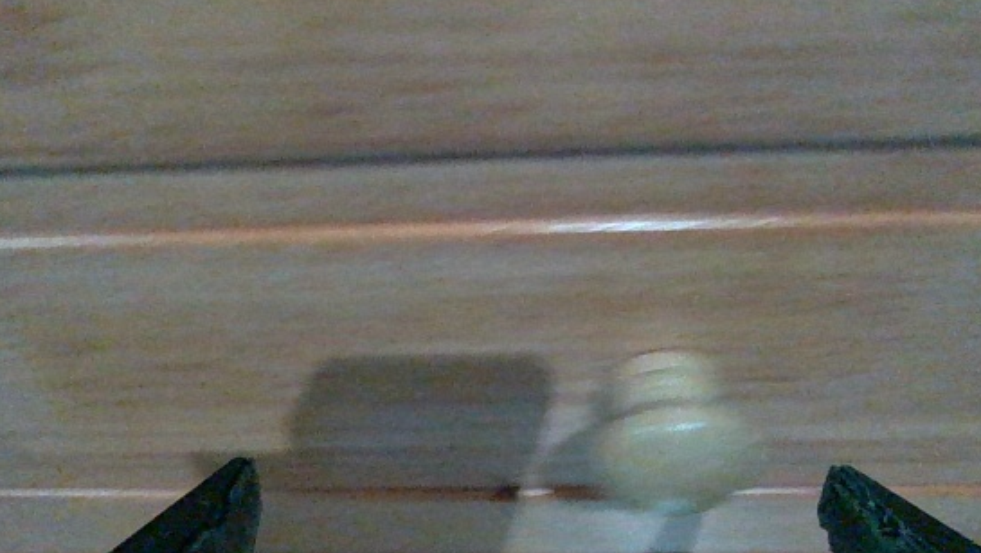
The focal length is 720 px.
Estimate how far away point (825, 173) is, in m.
0.084
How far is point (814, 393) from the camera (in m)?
0.112
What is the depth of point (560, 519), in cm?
14.7
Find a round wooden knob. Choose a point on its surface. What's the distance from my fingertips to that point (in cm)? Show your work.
Where the fingertips would meet: pixel (534, 491), depth ~ 10.2 cm
Round wooden knob: pixel (674, 451), depth ~ 10.4 cm
Forward = object depth - fingertip depth = 10.4 - 10.2 = 0.2 cm
Right of the fingertips ~ 2.0 cm
Down from the fingertips ~ -0.5 cm
Total distance = sqrt(forward**2 + right**2 + down**2) = sqrt(0.2**2 + 2.0**2 + (-0.5)**2) = 2.1 cm
